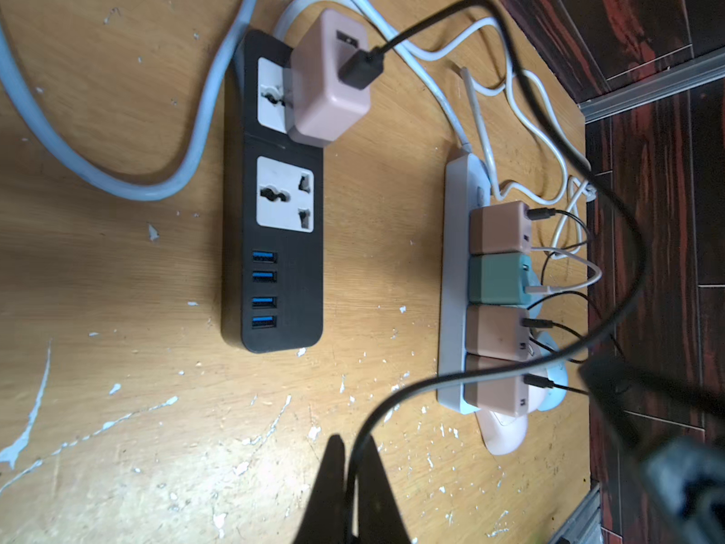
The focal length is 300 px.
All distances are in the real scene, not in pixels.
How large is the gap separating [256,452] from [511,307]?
0.22 metres

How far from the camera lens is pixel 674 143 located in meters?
0.59

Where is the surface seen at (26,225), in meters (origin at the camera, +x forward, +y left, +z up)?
(0.118, 0.139, 0.018)

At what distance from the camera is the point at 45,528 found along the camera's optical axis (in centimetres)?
11.8

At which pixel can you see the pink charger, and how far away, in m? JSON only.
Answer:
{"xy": [326, 85], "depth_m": 0.133}

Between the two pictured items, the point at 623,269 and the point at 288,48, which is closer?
the point at 288,48

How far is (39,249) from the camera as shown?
12.0 centimetres

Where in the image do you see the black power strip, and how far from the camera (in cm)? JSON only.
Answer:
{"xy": [276, 291], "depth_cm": 15.8}

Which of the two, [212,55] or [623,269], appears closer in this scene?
[212,55]

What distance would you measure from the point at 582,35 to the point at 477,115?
34.6cm

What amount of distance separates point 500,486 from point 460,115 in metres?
0.41

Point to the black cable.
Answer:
(640, 268)

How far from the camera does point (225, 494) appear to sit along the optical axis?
16.7cm

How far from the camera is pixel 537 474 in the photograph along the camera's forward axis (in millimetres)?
450

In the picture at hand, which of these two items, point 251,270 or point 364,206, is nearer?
point 251,270

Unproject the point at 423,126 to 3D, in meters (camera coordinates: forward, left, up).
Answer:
(0.299, -0.058, 0.131)

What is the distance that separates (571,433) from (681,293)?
0.989 feet

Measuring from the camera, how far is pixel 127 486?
5.39 inches

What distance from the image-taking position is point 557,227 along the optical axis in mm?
529

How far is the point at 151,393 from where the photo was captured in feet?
0.47
